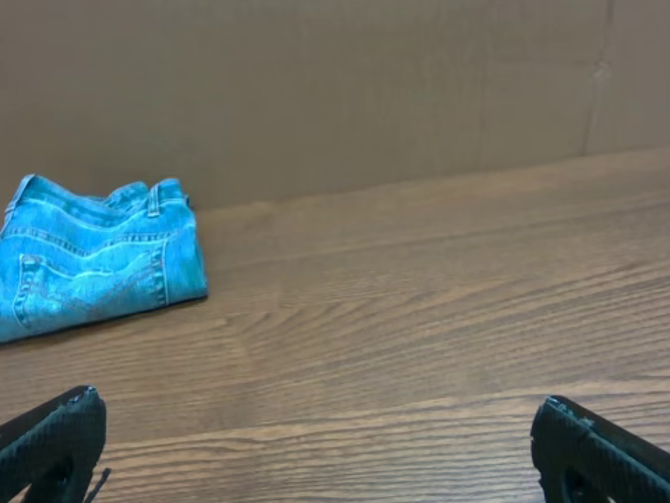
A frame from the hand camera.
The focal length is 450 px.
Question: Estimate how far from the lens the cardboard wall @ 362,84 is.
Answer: Approx. 543mm.

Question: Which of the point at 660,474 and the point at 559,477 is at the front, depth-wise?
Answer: The point at 660,474.

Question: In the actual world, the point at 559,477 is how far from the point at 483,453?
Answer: Approx. 194mm.

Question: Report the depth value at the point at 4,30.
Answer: Approx. 473mm.

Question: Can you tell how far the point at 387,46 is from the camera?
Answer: Approx. 524mm.

